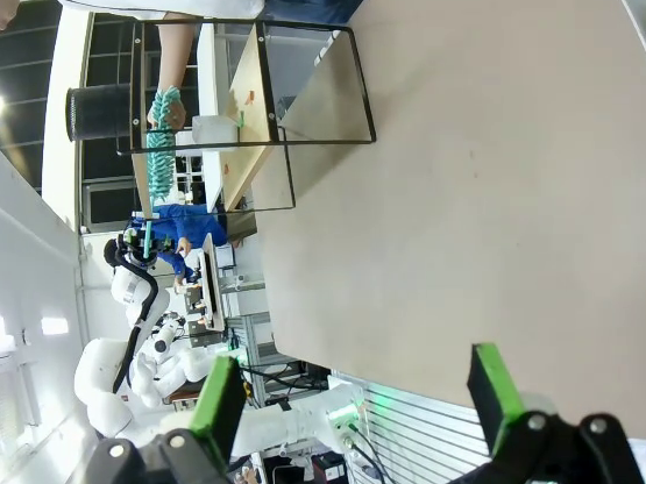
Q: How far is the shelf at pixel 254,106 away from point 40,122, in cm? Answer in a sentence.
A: Between the shelf at pixel 254,106 and point 40,122, the distance is 539.6 cm.
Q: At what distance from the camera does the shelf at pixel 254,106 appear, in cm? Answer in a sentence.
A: Looking through the camera, the shelf at pixel 254,106 is about 59.3 cm away.
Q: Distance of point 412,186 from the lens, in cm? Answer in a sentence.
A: From the lens, point 412,186 is about 53.0 cm away.
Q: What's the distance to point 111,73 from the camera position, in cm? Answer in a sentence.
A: Seen from the camera, point 111,73 lies at a depth of 503.1 cm.
